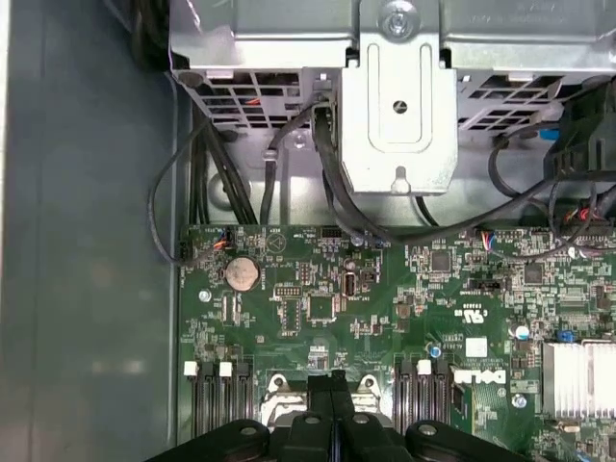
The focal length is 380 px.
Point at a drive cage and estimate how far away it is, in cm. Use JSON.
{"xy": [399, 96], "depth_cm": 15.9}
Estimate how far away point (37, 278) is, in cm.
11.6
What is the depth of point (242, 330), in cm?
23.8
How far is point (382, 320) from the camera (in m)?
0.237
